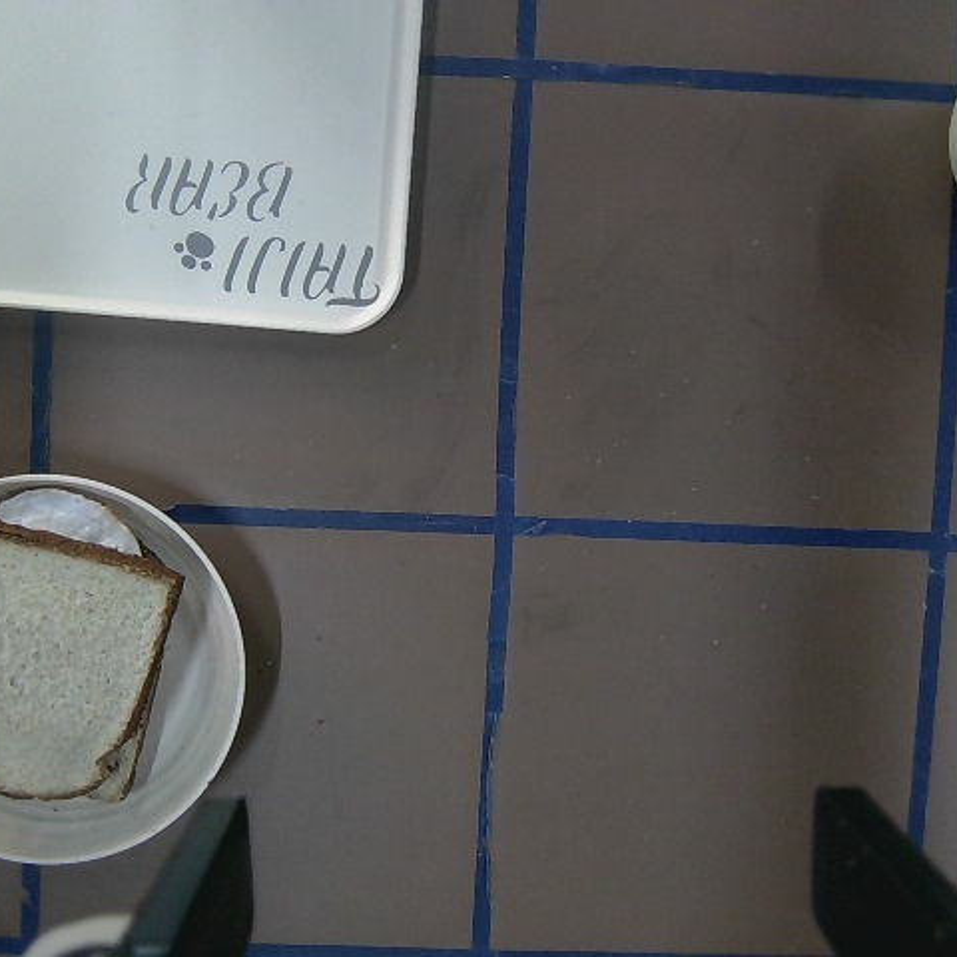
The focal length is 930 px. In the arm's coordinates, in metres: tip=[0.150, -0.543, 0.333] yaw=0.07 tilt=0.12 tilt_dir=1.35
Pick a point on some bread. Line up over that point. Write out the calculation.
Bread: pixel (50, 623)
Spot straight below the gripper: (460, 589)
Error right in the picture ~ -0.200 m
Error up in the picture ~ -0.007 m
Picture right, in the arm's axes = (cos(yaw), sin(yaw)) = (cos(0.07), sin(0.07)) = (0.998, 0.070)
Picture up, in the arm's axes = (-sin(yaw), cos(yaw)) = (-0.070, 0.998)
Move = error right * picture right + error up * picture up = -0.200 * (0.998, 0.070) + (-0.007) * (-0.070, 0.998) = (-0.199, -0.021) m
Goal = tip + move = (0.150, -0.543) + (-0.199, -0.021) = (-0.049, -0.564) m
Length of the move = sqrt((-0.199)**2 + (-0.021)**2) = 0.200 m
Lined up to begin with (within 0.02 m)? 0.200 >= 0.02, so no
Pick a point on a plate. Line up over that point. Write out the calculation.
Plate: pixel (198, 706)
Spot straight below the gripper: (460, 589)
Error right in the picture ~ -0.139 m
Error up in the picture ~ -0.058 m
Picture right, in the arm's axes = (cos(yaw), sin(yaw)) = (cos(0.07), sin(0.07)) = (0.998, 0.070)
Picture up, in the arm's axes = (-sin(yaw), cos(yaw)) = (-0.070, 0.998)
Move = error right * picture right + error up * picture up = -0.139 * (0.998, 0.070) + (-0.058) * (-0.070, 0.998) = (-0.135, -0.068) m
Goal = tip + move = (0.150, -0.543) + (-0.135, -0.068) = (0.015, -0.611) m
Length of the move = sqrt((-0.135)**2 + (-0.068)**2) = 0.151 m
Lined up to begin with (within 0.02 m)? 0.151 >= 0.02, so no
